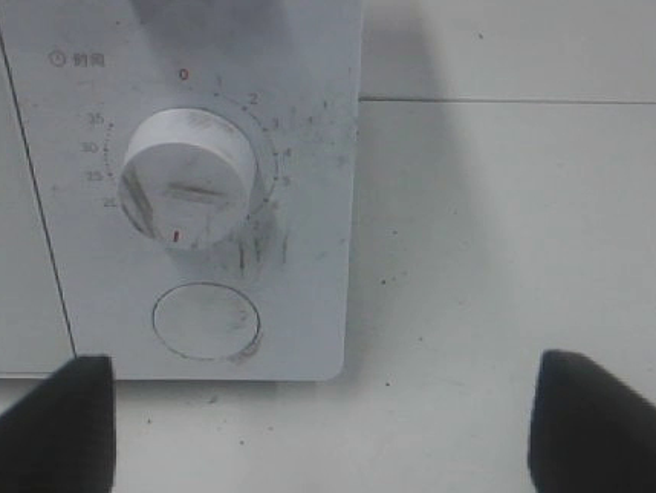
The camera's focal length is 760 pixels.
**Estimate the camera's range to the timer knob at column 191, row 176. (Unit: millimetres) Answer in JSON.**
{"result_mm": 205}

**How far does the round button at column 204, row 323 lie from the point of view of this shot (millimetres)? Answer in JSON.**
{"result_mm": 259}

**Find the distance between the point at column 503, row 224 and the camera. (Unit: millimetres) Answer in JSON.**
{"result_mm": 387}

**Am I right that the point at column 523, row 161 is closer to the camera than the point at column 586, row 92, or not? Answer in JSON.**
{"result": true}

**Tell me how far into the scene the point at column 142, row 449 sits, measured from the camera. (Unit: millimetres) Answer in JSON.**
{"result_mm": 273}

